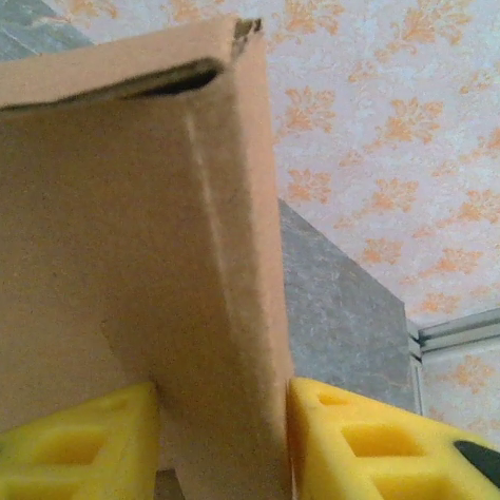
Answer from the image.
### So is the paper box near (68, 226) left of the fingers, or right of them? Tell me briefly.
To center on the paper box near (68, 226), the arm must translate left.

